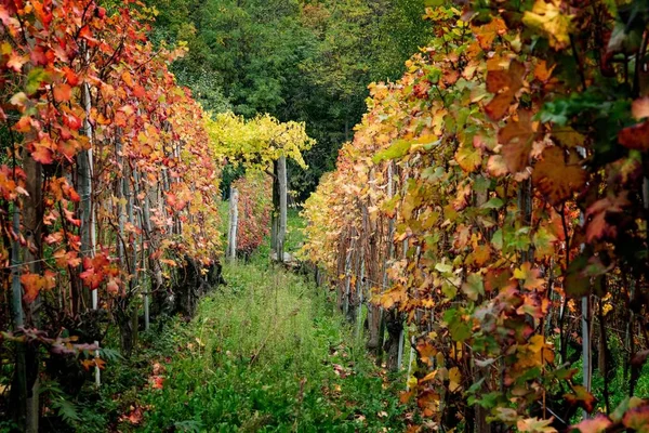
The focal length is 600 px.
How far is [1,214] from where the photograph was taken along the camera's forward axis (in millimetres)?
2848

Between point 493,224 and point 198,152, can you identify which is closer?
point 493,224

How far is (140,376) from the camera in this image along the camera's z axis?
5363 millimetres

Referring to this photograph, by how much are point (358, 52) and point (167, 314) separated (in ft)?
95.7

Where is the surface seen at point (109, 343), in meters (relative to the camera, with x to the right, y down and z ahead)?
(-2.07, 1.23, 5.81)

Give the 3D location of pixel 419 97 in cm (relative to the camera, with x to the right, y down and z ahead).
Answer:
(57, -72, 363)

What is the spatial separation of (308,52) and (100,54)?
31884 mm

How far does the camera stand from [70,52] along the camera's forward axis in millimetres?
3258

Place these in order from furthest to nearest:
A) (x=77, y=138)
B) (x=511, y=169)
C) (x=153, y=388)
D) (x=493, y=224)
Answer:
(x=153, y=388), (x=77, y=138), (x=493, y=224), (x=511, y=169)

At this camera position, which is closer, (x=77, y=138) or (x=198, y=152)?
(x=77, y=138)

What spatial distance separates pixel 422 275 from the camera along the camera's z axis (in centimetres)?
400

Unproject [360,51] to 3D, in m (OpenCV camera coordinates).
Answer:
(2.08, -9.46, 34.47)

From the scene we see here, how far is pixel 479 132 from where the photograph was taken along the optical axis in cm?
190

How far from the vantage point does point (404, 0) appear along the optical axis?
2139 centimetres

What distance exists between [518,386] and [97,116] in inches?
134

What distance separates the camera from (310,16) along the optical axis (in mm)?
39031

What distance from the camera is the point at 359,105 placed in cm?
3450

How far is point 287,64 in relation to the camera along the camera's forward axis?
35844 mm

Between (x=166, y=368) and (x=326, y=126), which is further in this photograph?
(x=326, y=126)

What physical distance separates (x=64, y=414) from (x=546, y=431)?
3.07m

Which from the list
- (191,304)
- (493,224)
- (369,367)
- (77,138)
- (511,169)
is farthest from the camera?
(191,304)

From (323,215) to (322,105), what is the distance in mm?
22767

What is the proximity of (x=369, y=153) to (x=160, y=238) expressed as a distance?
273cm
